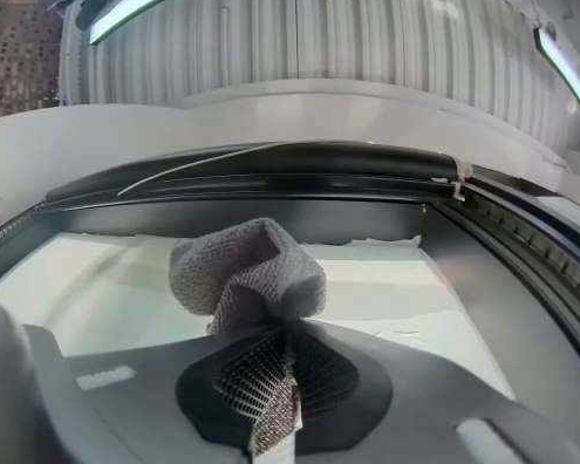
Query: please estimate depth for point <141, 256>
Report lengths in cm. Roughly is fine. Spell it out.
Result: Twenty-one centimetres
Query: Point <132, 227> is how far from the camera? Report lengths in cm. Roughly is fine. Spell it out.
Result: Twenty-three centimetres
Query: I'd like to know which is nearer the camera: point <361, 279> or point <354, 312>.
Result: Point <354, 312>
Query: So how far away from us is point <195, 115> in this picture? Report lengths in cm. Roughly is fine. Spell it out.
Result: Ninety-four centimetres
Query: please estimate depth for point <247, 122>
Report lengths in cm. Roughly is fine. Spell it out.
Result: Ninety-two centimetres
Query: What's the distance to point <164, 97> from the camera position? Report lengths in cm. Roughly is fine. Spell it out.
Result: One hundred six centimetres
